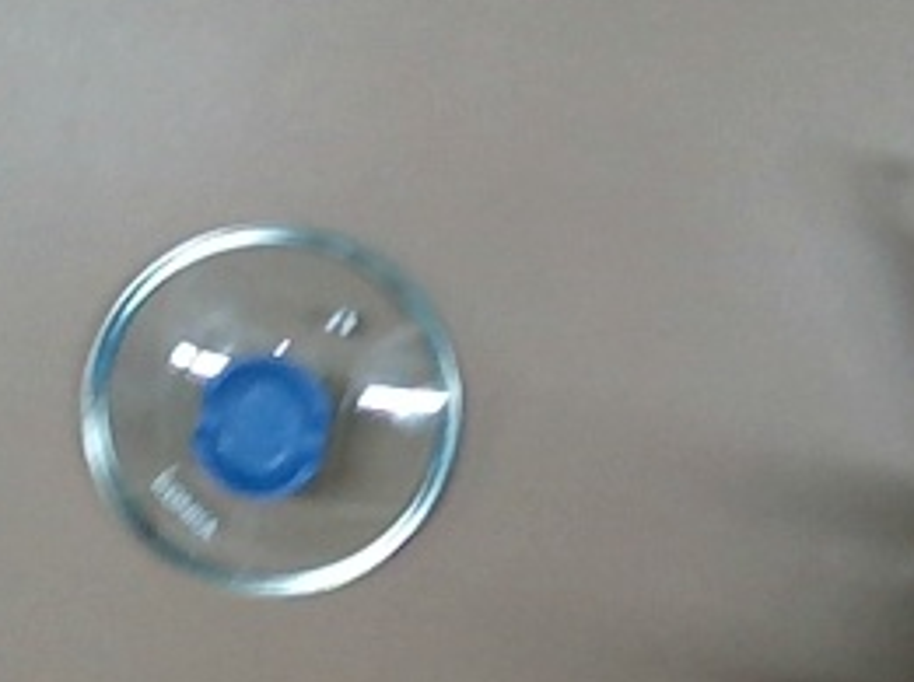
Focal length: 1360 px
**Question:** How wide is the lid at pixel (x=278, y=410), so I know how far to open the claw, in cm? Digits only. Write absent for anything that's not in the picture.
**Answer:** 17.4

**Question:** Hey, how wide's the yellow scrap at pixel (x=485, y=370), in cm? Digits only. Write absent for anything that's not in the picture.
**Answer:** absent

